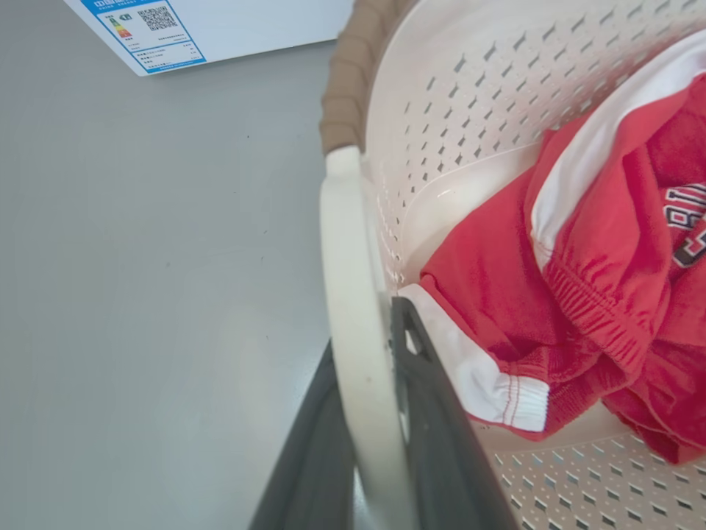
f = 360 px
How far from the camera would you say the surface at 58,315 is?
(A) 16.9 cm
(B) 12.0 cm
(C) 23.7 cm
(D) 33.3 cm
(C)
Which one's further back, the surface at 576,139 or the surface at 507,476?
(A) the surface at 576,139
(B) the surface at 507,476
(B)
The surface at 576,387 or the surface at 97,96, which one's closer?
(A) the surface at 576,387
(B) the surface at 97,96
(A)
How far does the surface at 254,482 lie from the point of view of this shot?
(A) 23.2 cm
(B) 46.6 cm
(A)
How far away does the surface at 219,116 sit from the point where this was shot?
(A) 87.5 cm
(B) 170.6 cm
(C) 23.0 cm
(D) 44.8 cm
(C)
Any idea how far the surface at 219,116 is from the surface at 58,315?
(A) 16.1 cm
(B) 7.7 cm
(A)
